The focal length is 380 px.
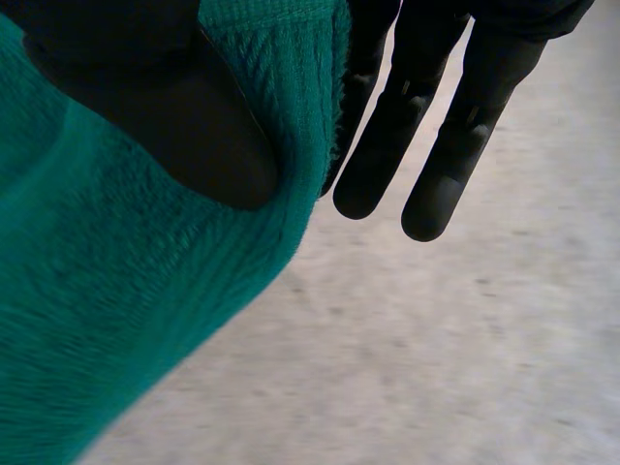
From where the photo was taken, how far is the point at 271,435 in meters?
0.490

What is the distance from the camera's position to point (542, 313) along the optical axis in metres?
0.645

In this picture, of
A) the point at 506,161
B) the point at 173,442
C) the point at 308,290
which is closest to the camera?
the point at 173,442

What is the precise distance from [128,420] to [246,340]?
0.549 ft

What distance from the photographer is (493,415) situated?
573 millimetres

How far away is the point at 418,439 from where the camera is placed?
1.756 ft

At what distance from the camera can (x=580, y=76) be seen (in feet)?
2.752

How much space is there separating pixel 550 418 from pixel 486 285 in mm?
225

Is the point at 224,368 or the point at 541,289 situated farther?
the point at 541,289

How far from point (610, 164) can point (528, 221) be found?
0.897 ft

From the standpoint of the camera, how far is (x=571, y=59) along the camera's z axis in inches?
33.32

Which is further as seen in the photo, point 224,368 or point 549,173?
point 549,173

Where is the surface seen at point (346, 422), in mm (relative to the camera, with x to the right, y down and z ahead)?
(54, 264, 517)

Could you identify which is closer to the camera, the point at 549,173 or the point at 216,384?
the point at 216,384

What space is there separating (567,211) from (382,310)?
0.439m

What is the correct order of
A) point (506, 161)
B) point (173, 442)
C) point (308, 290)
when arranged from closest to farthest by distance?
point (173, 442) < point (308, 290) < point (506, 161)

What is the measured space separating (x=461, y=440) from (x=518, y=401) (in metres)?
0.118

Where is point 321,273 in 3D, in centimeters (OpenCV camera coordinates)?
(2.2, 6.6, 56.7)

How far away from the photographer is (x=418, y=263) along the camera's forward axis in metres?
0.613

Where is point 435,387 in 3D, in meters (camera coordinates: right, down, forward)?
(0.191, 0.234, 0.562)

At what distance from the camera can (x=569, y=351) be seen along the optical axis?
2.086ft

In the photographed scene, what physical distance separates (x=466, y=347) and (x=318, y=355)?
24.1cm

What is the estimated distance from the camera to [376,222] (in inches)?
24.23
